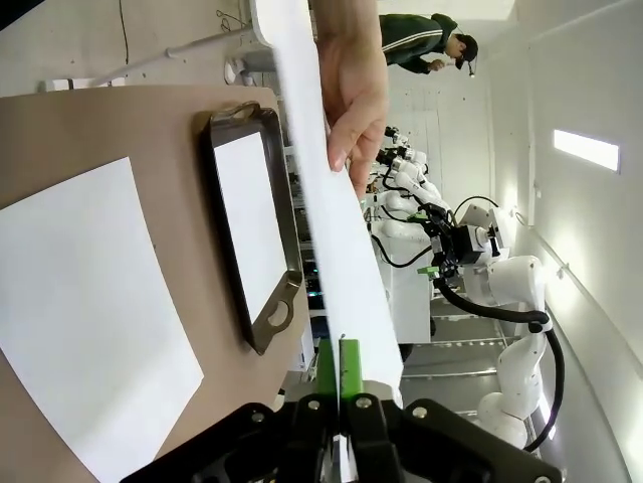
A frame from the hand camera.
distance from camera to the surface at (249, 234) (centimetres)	61.3
depth order the surface at (537, 41) vs the surface at (225, 251) - farther	surface at (537, 41)
the surface at (249, 234) to the surface at (225, 251) dist (centimetres)	10.1
camera depth of the surface at (101, 276) (centimetres)	29.3
the surface at (88, 56) depth from viewpoint (centimetres)	112.9
depth to the surface at (451, 111) (centimetres)	429.4
